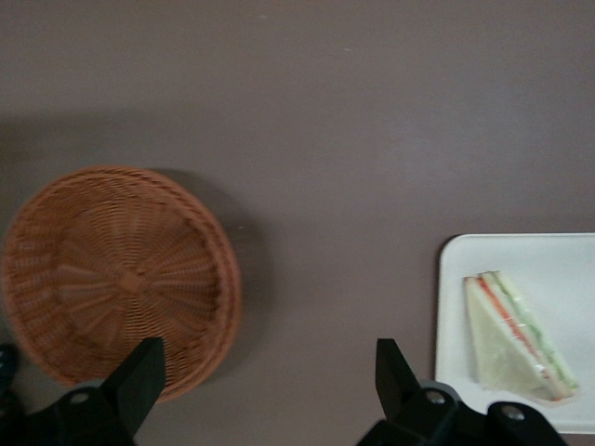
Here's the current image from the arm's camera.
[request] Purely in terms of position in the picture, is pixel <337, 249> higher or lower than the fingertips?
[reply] higher
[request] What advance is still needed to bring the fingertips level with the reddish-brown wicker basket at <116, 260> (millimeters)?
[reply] 291 millimeters
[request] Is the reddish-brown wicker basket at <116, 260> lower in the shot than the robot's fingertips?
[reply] no
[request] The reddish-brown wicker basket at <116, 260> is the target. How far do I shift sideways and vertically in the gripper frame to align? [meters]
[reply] left: 0.219 meters and down: 0.038 meters
